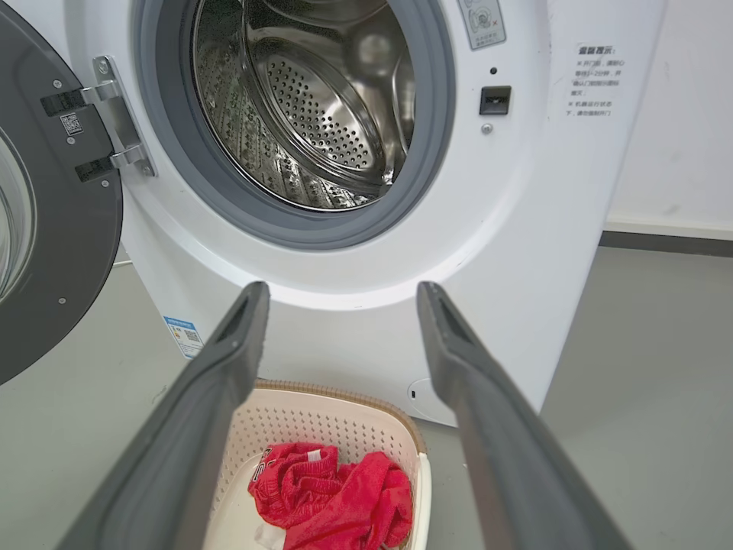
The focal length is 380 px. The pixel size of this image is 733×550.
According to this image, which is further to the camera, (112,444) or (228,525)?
(112,444)

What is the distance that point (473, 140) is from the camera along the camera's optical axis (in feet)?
1.09

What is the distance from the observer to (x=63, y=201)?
0.39 m

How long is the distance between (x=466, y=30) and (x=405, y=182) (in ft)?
0.43

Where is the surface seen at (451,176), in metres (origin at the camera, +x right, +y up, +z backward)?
(0.078, 0.093, -0.358)

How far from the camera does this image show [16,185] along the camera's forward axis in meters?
0.35

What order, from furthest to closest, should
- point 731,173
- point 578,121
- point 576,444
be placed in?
1. point 731,173
2. point 576,444
3. point 578,121

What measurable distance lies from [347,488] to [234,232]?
34.8 centimetres

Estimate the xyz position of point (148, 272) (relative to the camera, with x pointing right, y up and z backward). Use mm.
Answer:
(-347, 5, -570)

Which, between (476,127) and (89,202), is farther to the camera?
(89,202)

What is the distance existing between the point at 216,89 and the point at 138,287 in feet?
2.01

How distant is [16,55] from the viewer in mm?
318

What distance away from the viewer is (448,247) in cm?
40.1

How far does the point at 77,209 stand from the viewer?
401 mm

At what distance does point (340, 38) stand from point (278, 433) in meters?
0.67

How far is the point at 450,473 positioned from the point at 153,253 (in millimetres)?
542

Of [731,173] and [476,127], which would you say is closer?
[476,127]

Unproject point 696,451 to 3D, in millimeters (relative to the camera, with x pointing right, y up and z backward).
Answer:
(470, -251, -553)

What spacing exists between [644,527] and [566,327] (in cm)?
31.3

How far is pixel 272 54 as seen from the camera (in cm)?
69.9

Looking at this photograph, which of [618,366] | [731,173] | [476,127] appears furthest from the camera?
[731,173]

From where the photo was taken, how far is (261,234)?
1.555 ft

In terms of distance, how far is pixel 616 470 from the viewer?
0.54m
